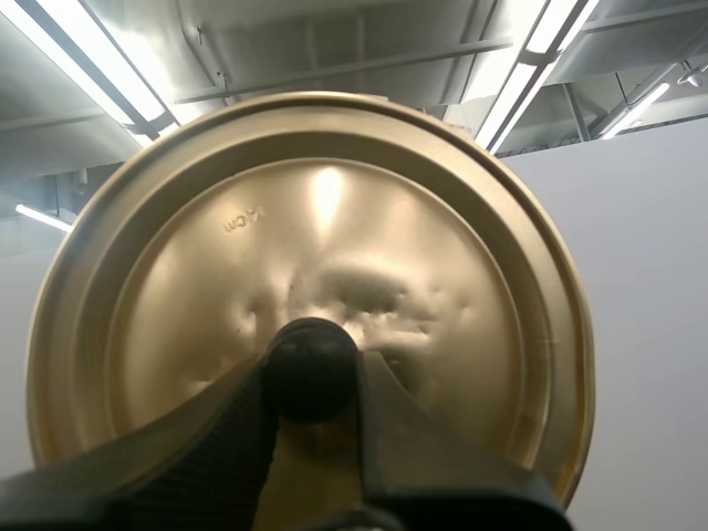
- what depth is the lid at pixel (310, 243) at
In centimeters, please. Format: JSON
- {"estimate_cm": 15.0}
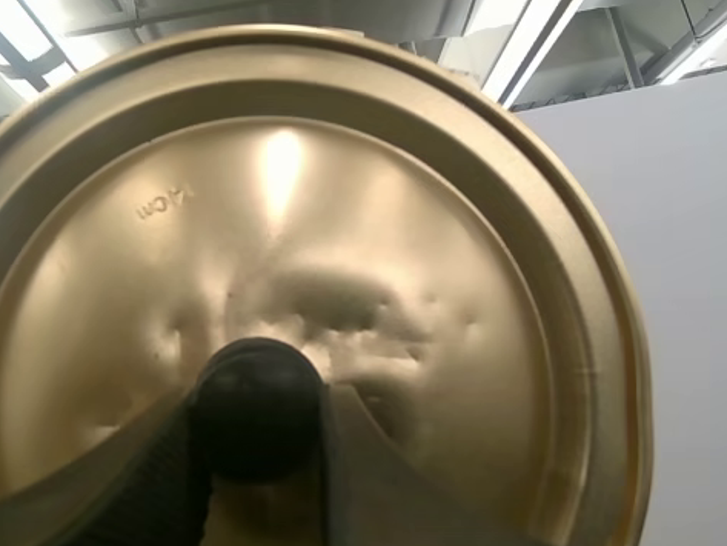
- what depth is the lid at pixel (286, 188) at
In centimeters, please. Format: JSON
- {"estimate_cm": 15.3}
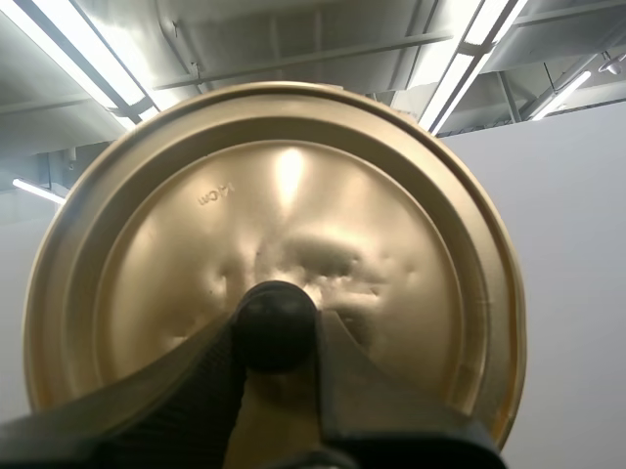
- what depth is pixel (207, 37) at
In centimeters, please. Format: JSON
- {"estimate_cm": 186.3}
